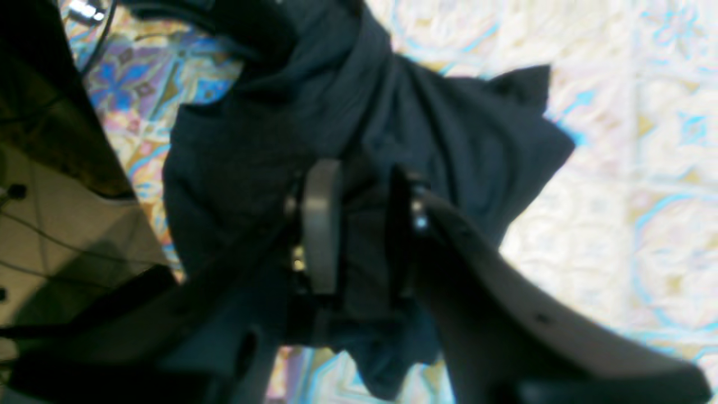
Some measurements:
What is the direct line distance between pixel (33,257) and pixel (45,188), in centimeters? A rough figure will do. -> 24
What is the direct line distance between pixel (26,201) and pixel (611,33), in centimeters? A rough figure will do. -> 159
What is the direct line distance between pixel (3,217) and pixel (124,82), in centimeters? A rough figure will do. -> 132
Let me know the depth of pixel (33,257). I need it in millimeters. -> 1011
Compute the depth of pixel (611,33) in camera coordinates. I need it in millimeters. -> 216
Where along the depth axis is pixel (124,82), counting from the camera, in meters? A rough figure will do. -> 0.26
